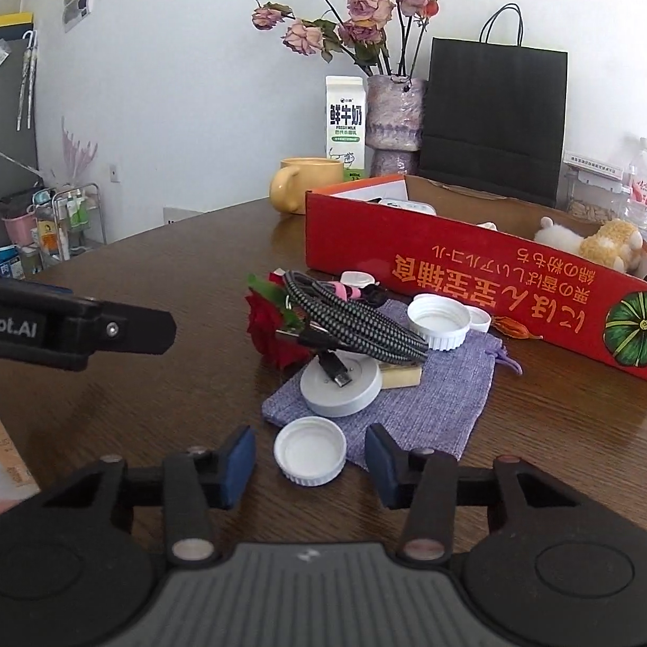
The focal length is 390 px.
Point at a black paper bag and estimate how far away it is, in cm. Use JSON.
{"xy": [495, 101], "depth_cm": 51.4}
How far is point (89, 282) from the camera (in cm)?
34.1
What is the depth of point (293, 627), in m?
0.04
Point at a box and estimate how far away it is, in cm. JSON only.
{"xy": [628, 323], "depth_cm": 20.8}
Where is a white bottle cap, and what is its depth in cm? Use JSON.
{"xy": [310, 447], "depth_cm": 15.5}
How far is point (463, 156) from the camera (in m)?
0.59
